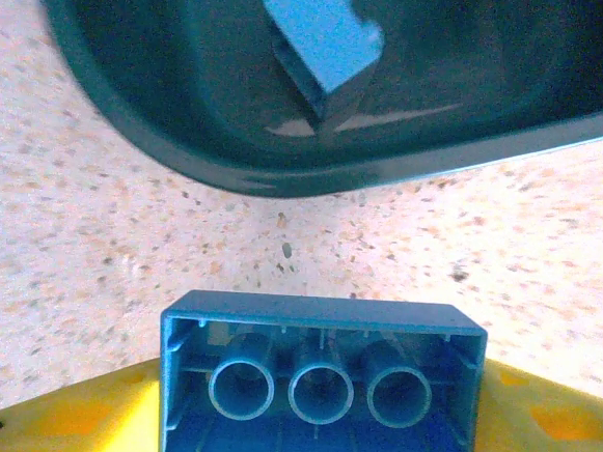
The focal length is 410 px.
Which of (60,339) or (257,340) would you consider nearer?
(257,340)

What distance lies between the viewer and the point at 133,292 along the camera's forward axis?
14.6cm

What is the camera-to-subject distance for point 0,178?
5.72 inches

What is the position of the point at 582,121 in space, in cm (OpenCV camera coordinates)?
(5.7, -2.1, 7.9)

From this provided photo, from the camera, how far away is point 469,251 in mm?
147

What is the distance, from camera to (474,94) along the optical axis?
0.140 meters

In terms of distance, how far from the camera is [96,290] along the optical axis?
14.6cm

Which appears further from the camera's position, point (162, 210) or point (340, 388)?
point (162, 210)

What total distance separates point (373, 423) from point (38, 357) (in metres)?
0.124

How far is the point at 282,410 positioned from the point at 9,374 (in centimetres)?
11.5

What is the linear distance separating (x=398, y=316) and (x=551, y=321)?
100 mm

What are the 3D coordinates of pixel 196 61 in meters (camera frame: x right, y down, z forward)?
(-0.036, -0.057, 0.141)

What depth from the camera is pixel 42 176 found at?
0.145 meters

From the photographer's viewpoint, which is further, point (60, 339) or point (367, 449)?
point (60, 339)

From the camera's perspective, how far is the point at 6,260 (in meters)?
0.145

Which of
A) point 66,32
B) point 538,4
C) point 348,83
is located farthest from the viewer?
point 538,4

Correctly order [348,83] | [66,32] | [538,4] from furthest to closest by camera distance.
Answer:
[538,4] > [348,83] > [66,32]

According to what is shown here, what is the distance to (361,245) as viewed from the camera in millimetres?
147

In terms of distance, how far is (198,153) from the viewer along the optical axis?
81 mm

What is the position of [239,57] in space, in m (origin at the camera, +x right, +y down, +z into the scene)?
(-0.022, -0.059, 0.142)

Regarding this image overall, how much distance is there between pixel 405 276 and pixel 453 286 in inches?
0.72

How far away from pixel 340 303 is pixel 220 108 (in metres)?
0.085

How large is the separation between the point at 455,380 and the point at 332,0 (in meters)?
0.102
